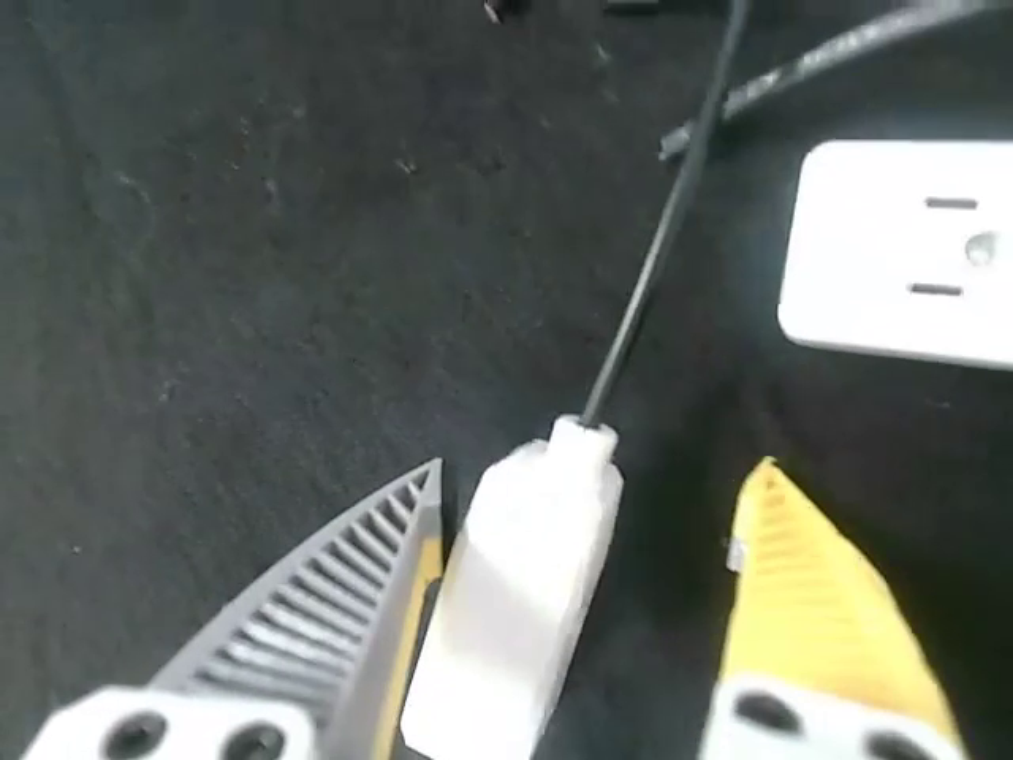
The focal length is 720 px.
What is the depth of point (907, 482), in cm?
11.7
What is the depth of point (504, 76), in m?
0.145
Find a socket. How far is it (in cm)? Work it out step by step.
Pixel: (902, 254)
Endpoints: (895, 140), (895, 355)
Apparent span = 355 − 140 = 215 px
Real span ≈ 3.0 cm
Distance from the camera = focal length × real span ÷ apparent span = 720 × 3.0 ÷ 215 = 10.0 cm
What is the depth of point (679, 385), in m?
0.129
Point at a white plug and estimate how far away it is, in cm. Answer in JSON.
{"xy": [521, 586], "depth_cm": 10.8}
